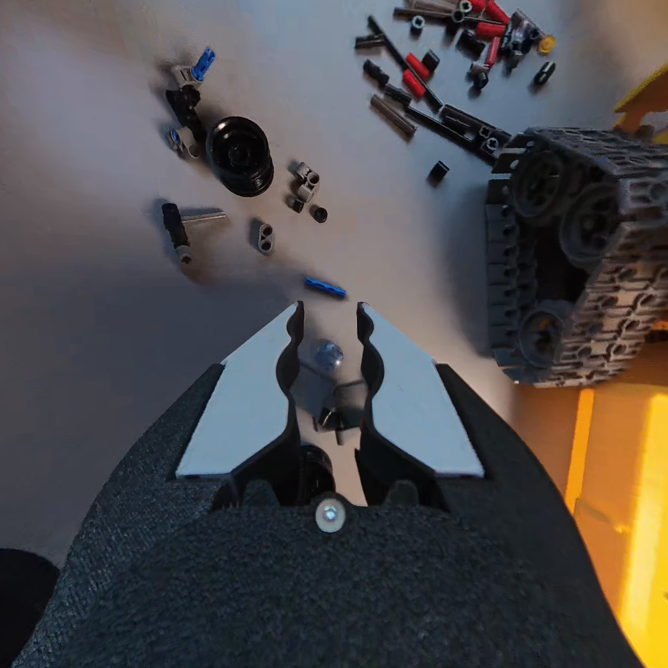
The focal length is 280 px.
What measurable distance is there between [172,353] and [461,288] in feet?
0.56

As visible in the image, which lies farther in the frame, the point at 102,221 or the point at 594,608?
the point at 102,221

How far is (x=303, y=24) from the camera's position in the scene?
0.16m

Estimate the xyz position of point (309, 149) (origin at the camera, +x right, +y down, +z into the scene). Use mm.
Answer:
(-14, -105, 160)

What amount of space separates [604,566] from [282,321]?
0.19 meters

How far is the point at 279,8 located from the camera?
0.16 metres

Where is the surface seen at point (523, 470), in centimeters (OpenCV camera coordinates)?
(4.3, 3.1, 6.3)

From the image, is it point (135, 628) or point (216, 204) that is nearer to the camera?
point (135, 628)

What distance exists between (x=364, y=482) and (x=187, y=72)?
0.789 ft

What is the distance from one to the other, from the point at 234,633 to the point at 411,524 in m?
0.03

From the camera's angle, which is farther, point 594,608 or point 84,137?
point 84,137

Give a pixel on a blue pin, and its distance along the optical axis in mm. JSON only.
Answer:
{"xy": [325, 287], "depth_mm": 156}

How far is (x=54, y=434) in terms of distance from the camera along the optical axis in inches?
5.90

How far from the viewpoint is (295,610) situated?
0.04 m

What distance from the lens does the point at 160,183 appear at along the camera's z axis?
0.504 feet

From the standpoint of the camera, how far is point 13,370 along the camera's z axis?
0.485ft

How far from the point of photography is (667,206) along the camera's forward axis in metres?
0.09

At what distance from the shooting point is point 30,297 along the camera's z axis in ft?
0.49

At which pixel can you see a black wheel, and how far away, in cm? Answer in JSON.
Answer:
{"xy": [238, 155], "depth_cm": 14.6}

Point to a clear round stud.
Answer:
(328, 354)
